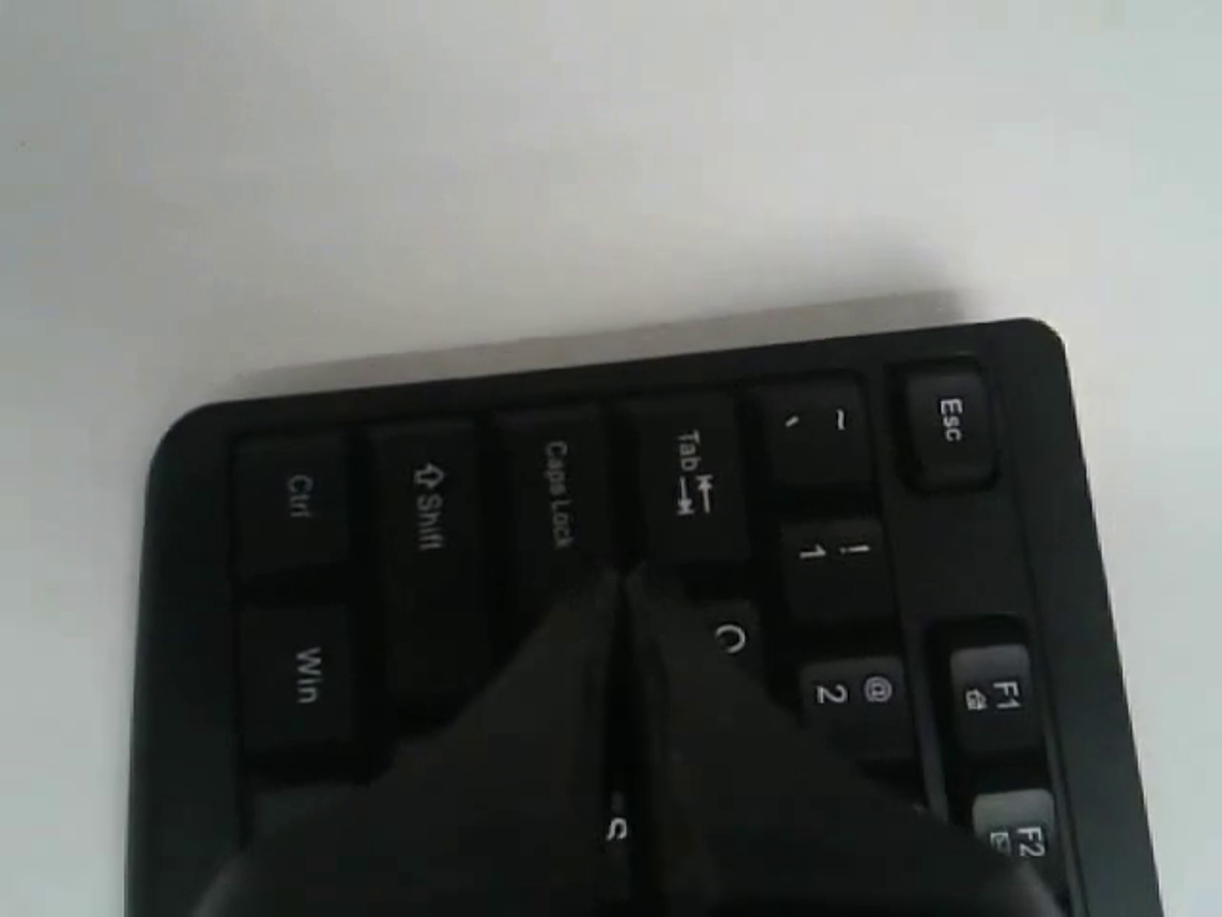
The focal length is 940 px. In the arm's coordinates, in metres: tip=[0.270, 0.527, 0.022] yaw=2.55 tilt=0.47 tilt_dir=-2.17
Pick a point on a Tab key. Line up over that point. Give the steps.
Tab key: pixel (688, 480)
Going straight down, the gripper lands at: (614, 653)
Offset right in the picture ≈ 0.010 m
Offset up in the picture ≈ 0.027 m
Picture right, in the arm's axes = (cos(yaw), sin(yaw)) = (cos(2.55), sin(2.55)) = (-0.830, 0.558)
Picture up, in the arm's axes = (-sin(yaw), cos(yaw)) = (-0.558, -0.830)
Move = offset right × picture right + offset up × picture up = 0.010 × (-0.830, 0.558) + 0.027 × (-0.558, -0.830) = (-0.023, -0.017) m
Target = tip + move = (0.270, 0.527) + (-0.023, -0.017) = (0.247, 0.510) m
Length of the move = √((-0.023)² + (-0.017)²) = 0.029 m
Lined up already (within 0.02 m)? 0.029 ≥ 0.02, so no
